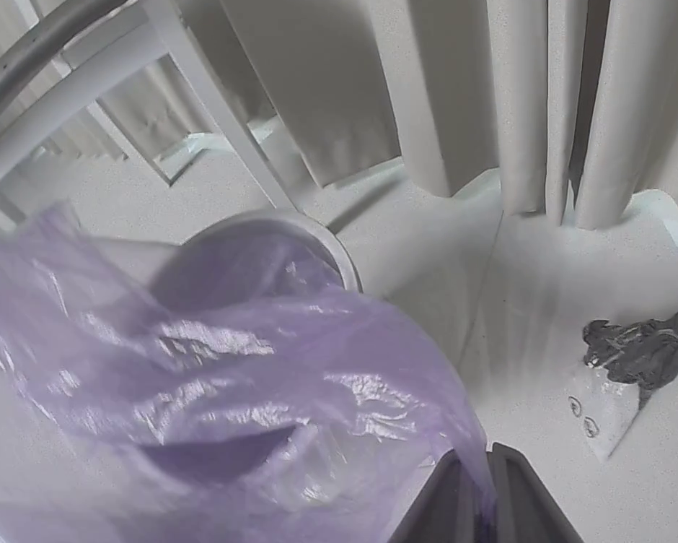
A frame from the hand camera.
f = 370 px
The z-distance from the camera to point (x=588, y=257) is 0.423m.
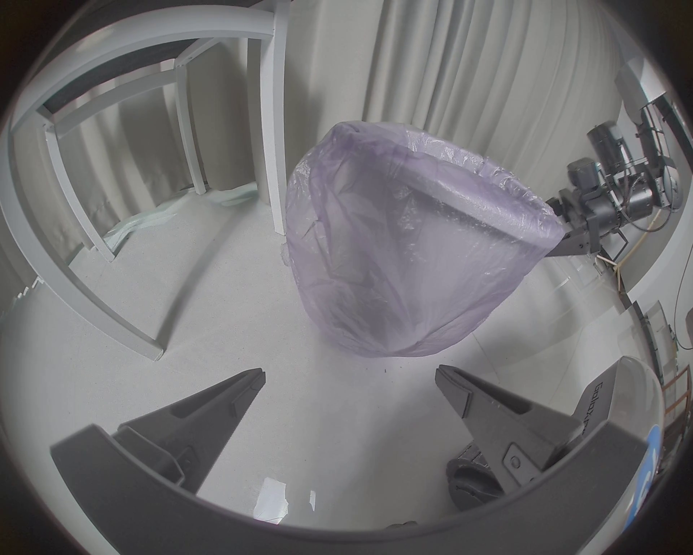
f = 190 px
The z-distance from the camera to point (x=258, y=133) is 0.300m.
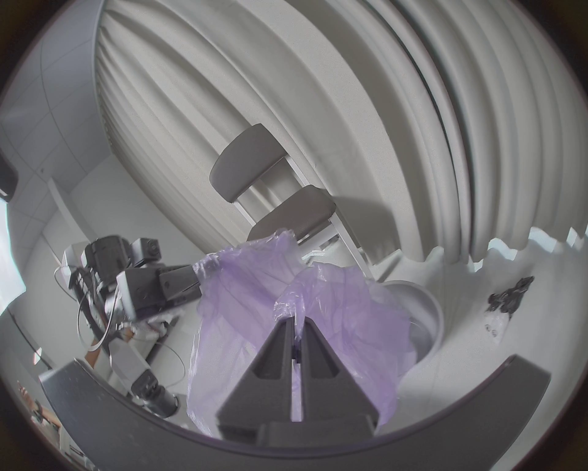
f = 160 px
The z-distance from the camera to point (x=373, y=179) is 0.481m.
